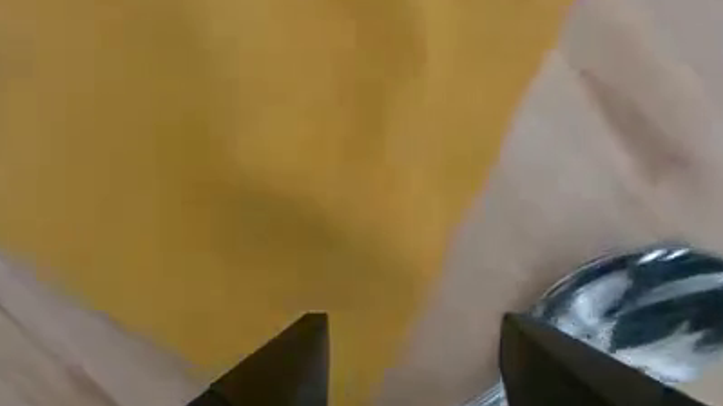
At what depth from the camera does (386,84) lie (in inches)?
5.81

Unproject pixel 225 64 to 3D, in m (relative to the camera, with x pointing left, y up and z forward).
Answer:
(0.032, 0.032, 0.137)

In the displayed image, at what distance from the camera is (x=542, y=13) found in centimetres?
16.3

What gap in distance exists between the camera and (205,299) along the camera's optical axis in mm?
130

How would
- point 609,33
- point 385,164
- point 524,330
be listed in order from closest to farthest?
point 524,330
point 385,164
point 609,33

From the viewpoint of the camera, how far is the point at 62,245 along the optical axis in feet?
0.407

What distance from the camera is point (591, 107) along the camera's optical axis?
0.537ft

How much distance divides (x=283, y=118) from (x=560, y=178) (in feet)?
0.249

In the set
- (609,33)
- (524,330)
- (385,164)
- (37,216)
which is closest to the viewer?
(524,330)

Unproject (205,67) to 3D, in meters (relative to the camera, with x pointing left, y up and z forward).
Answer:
(0.036, 0.031, 0.136)

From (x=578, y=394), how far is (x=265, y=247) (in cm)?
8.0

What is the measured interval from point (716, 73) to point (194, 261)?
16.0 centimetres

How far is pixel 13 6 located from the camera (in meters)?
0.126

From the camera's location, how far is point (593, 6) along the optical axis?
0.549ft

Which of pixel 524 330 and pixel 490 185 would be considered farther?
pixel 490 185

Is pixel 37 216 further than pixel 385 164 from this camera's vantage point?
No

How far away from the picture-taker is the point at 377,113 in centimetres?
14.6

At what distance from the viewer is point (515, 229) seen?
153mm

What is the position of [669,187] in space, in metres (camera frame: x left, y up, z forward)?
(-0.088, 0.004, 0.168)

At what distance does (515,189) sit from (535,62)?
0.117 ft

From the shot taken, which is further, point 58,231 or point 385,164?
point 385,164

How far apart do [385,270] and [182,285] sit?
0.048 metres

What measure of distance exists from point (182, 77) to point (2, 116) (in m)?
0.038
